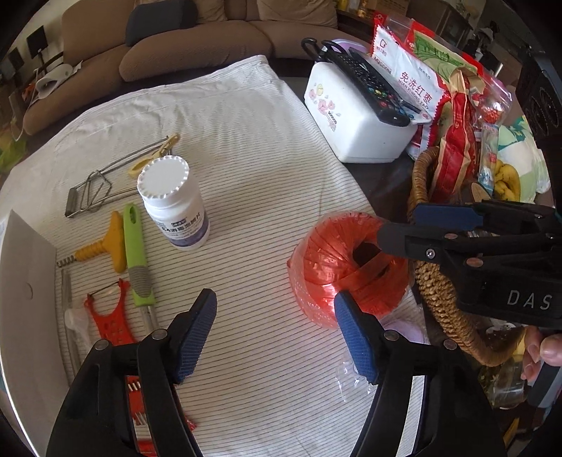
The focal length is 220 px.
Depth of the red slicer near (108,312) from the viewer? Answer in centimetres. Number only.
16.5
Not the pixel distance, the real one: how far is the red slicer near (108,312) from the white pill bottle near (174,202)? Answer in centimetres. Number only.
14.9
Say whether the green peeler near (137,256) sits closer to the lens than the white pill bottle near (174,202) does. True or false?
False.
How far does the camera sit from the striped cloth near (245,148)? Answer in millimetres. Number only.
282
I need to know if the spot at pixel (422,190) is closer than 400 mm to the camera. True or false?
True.
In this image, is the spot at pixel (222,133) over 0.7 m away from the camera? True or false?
False.
